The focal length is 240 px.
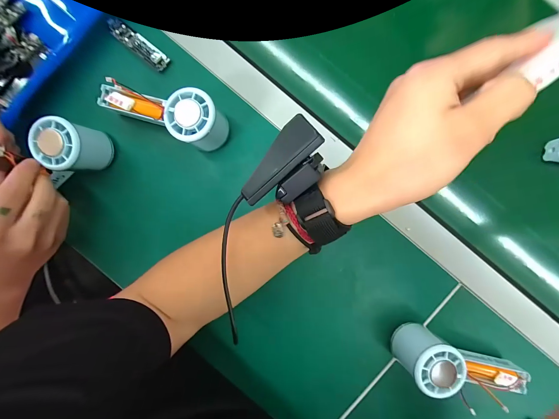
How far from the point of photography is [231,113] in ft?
1.048

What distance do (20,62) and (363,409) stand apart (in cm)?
68.5

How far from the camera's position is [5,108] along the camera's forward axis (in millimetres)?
306

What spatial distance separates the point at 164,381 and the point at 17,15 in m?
0.474

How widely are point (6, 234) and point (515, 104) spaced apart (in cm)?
40.5

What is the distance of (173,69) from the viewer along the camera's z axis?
1.053 feet

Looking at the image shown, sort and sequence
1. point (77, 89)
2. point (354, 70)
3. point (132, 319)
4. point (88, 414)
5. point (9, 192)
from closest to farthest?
point (88, 414), point (132, 319), point (9, 192), point (77, 89), point (354, 70)

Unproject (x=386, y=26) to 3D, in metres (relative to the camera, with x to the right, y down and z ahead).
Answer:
(0.374, -0.642, 0.853)

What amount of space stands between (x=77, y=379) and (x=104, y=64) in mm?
343

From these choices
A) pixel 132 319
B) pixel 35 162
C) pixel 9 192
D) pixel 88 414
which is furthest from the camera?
pixel 35 162

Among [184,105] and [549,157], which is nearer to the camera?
[184,105]

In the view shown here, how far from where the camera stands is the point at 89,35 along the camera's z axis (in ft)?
1.014

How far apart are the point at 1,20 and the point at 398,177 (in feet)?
1.672

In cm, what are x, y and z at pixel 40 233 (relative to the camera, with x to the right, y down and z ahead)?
(-24.7, 2.5, 25.3)

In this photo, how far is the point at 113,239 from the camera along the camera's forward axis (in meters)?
0.337

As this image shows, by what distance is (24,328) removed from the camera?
19.3 centimetres

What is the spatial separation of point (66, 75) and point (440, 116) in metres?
0.393

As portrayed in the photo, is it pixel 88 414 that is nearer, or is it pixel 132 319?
pixel 88 414

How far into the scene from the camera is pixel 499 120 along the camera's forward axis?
128mm

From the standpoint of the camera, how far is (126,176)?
1.099 feet

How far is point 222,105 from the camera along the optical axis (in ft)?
1.047

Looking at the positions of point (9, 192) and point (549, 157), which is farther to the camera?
point (549, 157)

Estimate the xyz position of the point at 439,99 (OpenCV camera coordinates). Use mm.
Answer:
(89, -61, 136)
